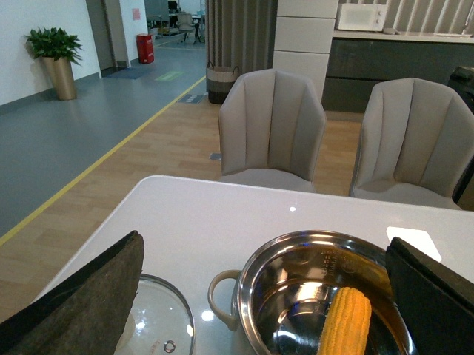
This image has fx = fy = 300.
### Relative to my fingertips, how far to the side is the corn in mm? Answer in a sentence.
The horizontal offset in the image from the tool tip to the corn is 98 mm to the right.

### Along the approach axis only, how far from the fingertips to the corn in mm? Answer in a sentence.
The approach depth from the fingertips to the corn is about 98 mm.

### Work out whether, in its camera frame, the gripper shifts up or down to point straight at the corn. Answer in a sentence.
To point right at the corn, the image-frame shift for the gripper is down.

